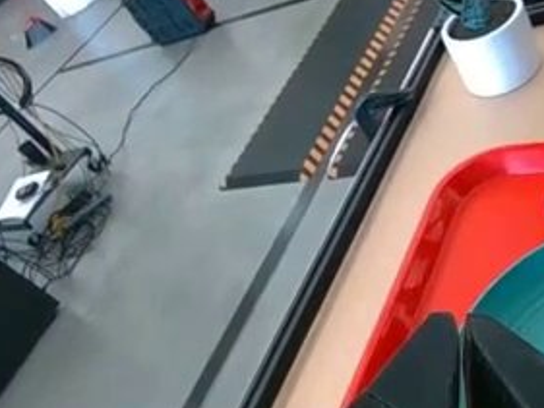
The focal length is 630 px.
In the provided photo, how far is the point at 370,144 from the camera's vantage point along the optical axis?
751 millimetres

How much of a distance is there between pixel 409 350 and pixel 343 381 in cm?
47.5

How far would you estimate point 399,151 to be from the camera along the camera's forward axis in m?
0.72

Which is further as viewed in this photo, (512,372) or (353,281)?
(353,281)

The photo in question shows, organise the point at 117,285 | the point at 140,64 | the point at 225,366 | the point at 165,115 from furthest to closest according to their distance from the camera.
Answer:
the point at 140,64 → the point at 165,115 → the point at 117,285 → the point at 225,366

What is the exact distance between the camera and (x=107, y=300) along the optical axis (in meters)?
2.88

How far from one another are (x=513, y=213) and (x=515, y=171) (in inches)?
2.07

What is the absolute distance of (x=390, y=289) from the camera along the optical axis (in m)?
0.58

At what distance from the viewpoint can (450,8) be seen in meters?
0.66

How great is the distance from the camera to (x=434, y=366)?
7.9cm

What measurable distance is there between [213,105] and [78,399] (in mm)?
1755

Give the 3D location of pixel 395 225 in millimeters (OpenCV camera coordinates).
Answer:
(128, 22, 637)

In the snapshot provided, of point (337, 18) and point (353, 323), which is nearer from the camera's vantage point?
point (353, 323)

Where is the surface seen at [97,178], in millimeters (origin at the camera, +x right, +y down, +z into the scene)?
(-951, -137, 3817)

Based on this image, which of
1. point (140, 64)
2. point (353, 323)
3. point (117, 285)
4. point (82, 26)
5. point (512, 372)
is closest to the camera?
point (512, 372)

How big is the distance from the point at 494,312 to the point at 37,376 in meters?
2.64

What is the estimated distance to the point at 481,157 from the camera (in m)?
0.59

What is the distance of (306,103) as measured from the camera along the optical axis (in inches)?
119.82

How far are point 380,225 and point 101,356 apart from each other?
85.51 inches

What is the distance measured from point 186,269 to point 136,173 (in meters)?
1.10

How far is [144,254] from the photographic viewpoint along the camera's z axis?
117.02 inches

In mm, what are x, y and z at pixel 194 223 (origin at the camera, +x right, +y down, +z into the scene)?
(-325, 88, 2906)

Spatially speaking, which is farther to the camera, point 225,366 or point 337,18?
point 337,18
